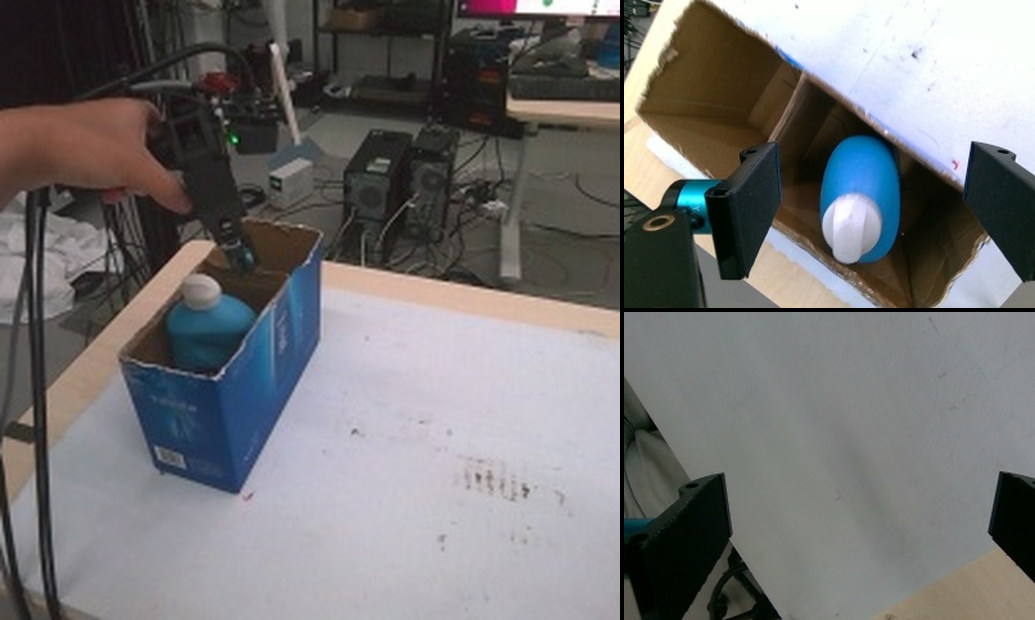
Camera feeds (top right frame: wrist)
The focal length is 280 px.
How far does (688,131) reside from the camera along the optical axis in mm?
238

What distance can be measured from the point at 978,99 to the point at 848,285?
0.922 ft

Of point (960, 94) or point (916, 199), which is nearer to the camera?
point (960, 94)

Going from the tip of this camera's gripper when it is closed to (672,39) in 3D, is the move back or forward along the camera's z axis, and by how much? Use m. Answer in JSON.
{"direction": "forward", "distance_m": 0.090}

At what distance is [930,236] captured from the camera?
0.267m

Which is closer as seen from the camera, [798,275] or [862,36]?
[862,36]

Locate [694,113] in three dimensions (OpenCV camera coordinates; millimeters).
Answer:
(-126, -38, 268)

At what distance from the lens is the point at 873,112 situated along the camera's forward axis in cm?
33.4

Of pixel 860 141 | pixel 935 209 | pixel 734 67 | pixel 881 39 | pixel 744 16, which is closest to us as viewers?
pixel 860 141

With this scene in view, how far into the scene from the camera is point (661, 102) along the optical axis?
0.747 feet

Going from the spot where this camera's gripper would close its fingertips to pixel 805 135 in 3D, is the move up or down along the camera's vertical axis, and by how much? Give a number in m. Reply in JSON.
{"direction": "up", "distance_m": 0.021}

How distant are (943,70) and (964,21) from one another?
5.8 centimetres

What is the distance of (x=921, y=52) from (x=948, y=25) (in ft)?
0.138

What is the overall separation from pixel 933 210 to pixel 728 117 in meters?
0.256

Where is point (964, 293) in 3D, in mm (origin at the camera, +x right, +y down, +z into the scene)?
(166, 171, 329)

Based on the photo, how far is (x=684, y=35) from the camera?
0.675 ft

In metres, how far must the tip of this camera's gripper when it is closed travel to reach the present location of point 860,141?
0.122

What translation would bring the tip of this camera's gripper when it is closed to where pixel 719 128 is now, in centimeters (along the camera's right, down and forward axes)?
(-12.8, -2.9, 17.9)

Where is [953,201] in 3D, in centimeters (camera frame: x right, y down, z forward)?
(12.5, 4.7, 27.3)

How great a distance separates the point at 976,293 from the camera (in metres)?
0.326

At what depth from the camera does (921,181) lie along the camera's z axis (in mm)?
326

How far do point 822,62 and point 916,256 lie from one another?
245mm

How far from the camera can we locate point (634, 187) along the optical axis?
44.9cm

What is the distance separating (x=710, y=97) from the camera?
276 millimetres

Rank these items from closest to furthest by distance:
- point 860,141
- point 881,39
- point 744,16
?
point 860,141 → point 881,39 → point 744,16

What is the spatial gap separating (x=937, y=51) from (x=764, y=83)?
210 millimetres

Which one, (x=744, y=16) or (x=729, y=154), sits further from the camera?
(x=744, y=16)
